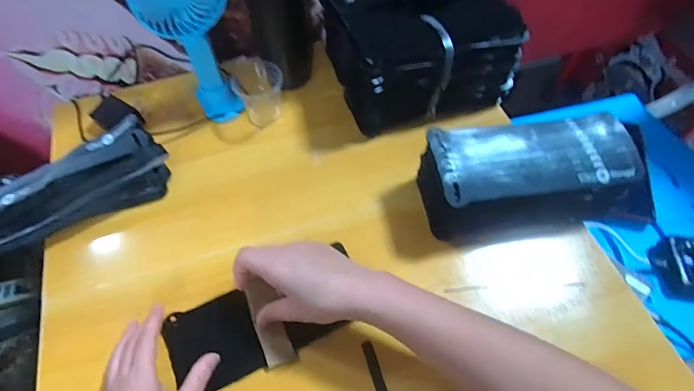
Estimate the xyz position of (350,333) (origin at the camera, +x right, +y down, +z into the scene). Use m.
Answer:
(0.002, 0.137, 0.400)

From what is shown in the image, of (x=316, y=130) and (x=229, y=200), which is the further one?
(x=316, y=130)

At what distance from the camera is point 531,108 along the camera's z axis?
53.94 inches

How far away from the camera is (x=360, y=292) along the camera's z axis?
0.336 metres

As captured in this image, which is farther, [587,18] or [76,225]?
[587,18]

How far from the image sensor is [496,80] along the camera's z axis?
1.764ft

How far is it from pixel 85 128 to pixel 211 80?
20.4 centimetres

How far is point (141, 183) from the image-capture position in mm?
458

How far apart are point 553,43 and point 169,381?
156.6cm

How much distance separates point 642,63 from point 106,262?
4.645ft

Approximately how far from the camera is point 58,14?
0.506 m

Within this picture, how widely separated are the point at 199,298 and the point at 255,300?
0.077 meters

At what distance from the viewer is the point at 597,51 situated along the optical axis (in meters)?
1.280

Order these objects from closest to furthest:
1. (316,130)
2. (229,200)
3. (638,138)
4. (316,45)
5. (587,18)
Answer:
1. (229,200)
2. (316,130)
3. (316,45)
4. (638,138)
5. (587,18)

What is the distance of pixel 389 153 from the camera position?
1.625 ft

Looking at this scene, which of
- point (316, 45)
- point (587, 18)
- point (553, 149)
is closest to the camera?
point (553, 149)

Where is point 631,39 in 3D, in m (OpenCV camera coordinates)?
(0.812, -0.448, 1.186)

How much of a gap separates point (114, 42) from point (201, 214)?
307 millimetres

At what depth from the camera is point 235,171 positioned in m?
0.505

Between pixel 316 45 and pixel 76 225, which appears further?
pixel 316 45

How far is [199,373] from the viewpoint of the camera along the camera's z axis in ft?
1.182

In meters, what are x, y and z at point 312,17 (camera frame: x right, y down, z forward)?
(-0.056, -0.281, 0.616)

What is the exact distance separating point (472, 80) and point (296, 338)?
38.5 centimetres
